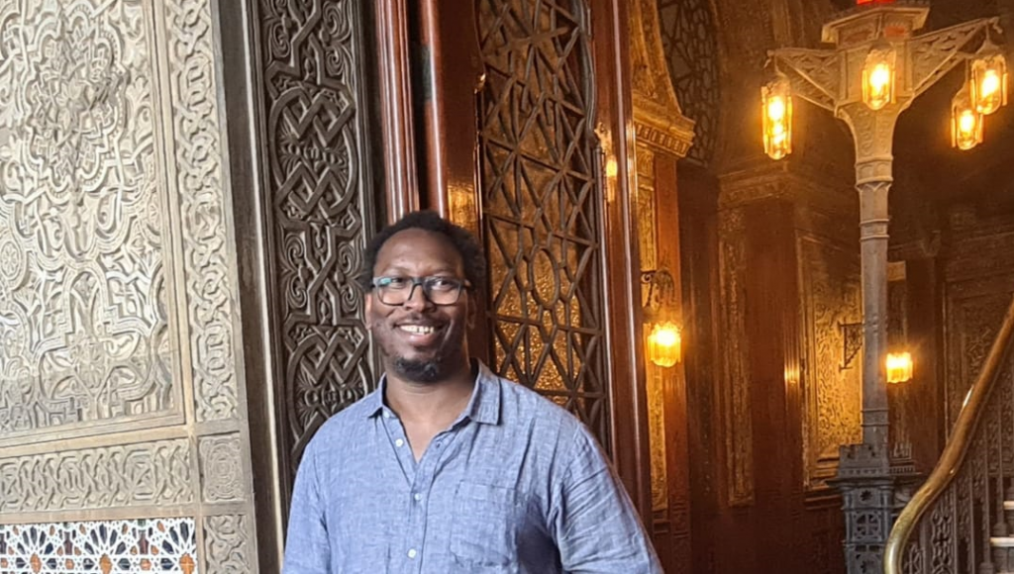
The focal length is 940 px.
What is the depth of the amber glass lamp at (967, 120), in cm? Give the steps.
Edge pixels: (967, 83), (967, 150)
Real size ≈ 38.8 cm
Size in pixels = 150 - 83 = 67 px
Depth = focal length * real size / size in pixels = 940 * 38.8 / 67 = 544.4 cm
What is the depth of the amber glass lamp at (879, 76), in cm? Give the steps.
Edge pixels: (880, 43), (876, 110)
Real size ≈ 36.0 cm
Size in pixels = sqrt((880 - 876)^2 + (110 - 43)^2) = 67 px
Depth = focal length * real size / size in pixels = 940 * 36.0 / 67 = 505.1 cm
